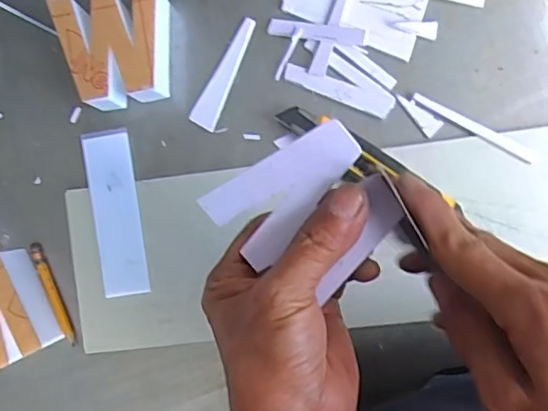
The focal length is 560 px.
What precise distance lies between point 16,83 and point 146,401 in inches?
11.50

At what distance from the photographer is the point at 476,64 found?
43.8 cm

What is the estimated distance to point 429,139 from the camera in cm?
43.9

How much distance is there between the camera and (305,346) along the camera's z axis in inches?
9.82

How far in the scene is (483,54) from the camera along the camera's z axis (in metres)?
0.438

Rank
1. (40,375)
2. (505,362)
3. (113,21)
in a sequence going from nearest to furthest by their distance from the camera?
(505,362) → (113,21) → (40,375)

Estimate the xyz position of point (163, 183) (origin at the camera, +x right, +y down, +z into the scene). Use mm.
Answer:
(-92, -18, 462)

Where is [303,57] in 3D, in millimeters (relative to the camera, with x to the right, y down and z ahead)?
(24, -119, 448)

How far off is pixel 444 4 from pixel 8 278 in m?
0.403

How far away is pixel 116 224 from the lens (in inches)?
18.15

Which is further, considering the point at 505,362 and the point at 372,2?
the point at 372,2

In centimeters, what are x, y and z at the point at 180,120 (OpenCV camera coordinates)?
(-7.7, -7.1, 46.0)

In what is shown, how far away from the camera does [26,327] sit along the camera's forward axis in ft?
1.425

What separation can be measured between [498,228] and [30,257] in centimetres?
38.1

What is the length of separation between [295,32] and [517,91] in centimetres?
18.0

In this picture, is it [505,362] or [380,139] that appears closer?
[505,362]

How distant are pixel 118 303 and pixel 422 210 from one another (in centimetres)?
29.9

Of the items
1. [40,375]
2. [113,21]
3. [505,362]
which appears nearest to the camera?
[505,362]

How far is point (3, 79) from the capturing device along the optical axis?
0.479 metres

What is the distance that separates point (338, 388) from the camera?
0.864ft

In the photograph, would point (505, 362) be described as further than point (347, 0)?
No

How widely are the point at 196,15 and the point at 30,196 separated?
0.207 m

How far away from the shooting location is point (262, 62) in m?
0.453
